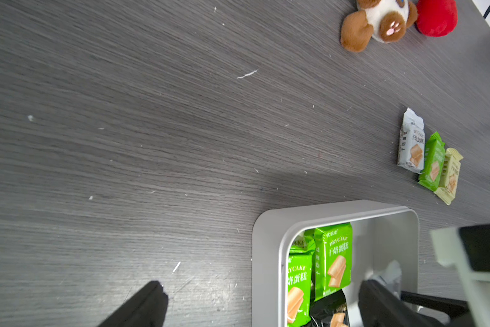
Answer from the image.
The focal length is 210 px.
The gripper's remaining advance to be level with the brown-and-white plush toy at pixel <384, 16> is 23.2 cm.
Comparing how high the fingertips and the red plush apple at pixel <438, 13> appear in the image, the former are lower.
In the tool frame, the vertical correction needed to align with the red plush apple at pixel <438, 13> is 14.9 cm up.
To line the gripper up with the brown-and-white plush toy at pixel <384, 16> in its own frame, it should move 15.0 cm to the right and 13.5 cm up.
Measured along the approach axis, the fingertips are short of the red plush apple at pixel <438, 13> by 30.7 cm.
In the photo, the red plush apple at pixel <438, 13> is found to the right of the gripper.
